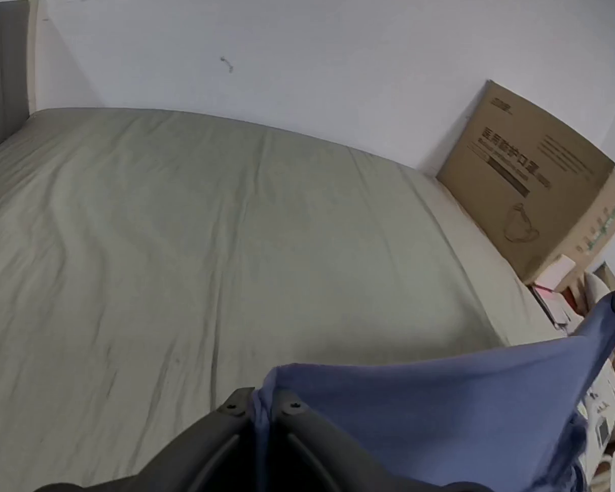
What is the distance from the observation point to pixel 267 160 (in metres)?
0.639

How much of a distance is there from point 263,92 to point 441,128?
2.296 feet

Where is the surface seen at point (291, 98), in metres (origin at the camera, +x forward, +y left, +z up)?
(0.826, 0.035, 0.458)

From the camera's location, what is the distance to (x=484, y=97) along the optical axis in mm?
939

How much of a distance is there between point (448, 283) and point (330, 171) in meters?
0.389

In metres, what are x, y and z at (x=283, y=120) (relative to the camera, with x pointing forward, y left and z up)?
(0.869, 0.067, 0.401)

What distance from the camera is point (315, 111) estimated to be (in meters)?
0.873

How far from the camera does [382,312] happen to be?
401 millimetres

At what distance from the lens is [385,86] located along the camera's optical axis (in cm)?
86.5

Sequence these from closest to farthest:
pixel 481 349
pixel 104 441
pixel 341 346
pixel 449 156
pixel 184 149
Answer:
1. pixel 104 441
2. pixel 341 346
3. pixel 481 349
4. pixel 184 149
5. pixel 449 156

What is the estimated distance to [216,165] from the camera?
544 mm

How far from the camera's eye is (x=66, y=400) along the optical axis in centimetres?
16.2

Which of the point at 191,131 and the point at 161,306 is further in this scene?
the point at 191,131

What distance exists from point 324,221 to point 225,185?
190 mm

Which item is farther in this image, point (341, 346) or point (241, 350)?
point (341, 346)

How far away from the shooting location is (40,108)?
544 mm

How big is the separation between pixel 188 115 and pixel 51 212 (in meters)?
0.535

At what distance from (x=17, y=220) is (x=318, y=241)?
1.547ft

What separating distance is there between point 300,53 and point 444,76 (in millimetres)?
534

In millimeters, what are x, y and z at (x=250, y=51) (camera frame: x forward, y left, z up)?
(695, 138, 556)

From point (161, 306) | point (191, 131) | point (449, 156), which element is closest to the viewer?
point (161, 306)

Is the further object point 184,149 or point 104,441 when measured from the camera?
point 184,149

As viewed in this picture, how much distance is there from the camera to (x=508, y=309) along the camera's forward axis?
58.6 cm
